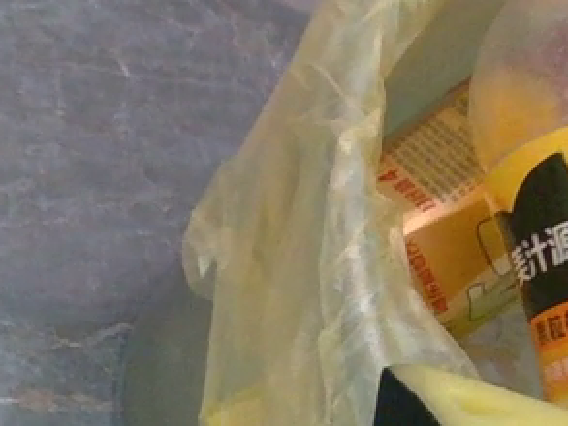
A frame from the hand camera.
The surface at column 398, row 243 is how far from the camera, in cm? It's about 16.7 centimetres away.
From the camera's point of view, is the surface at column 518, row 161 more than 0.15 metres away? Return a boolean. true
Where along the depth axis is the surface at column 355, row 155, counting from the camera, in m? Around 0.161 metres.
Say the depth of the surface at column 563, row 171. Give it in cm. 18.1 centimetres or so.
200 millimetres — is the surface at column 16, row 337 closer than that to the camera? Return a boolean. false
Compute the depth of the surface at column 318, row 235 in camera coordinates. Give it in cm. Estimated at 16.2 centimetres.
